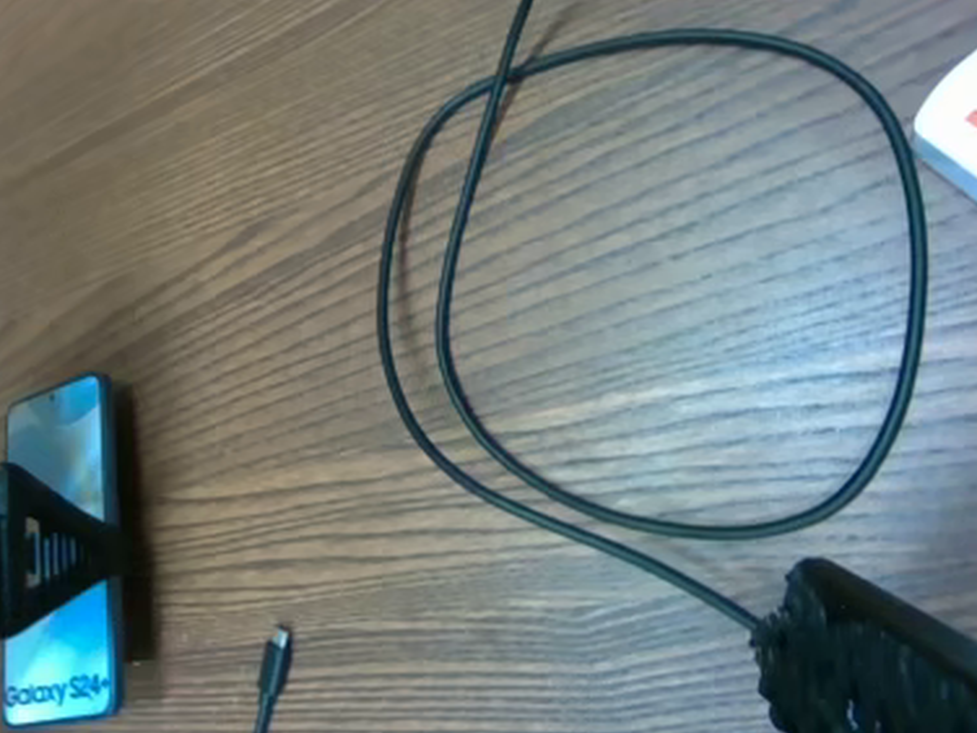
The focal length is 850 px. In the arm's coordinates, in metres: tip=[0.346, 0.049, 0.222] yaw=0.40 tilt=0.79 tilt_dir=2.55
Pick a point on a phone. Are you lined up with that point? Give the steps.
Phone: at (61, 671)
Spot straight below the gripper: (694, 513)
Offset right in the image ≈ -0.265 m
Offset up in the image ≈ -0.075 m
Image right, in the arm's axes = (cos(yaw), sin(yaw)) = (cos(0.40), sin(0.40)) = (0.921, 0.389)
Image up, in the arm's axes = (-sin(yaw), cos(yaw)) = (-0.389, 0.921)
Move = offset right × image right + offset up × image up = -0.265 × (0.921, 0.389) + (-0.075) × (-0.389, 0.921) = (-0.215, -0.172) m
New position = tip + move = (0.346, 0.049) + (-0.215, -0.172) = (0.131, -0.123) m
Length of the move = √((-0.215)² + (-0.172)²) = 0.275 m
Lined up (within 0.02 m)? 0.275 ≥ 0.02, so no
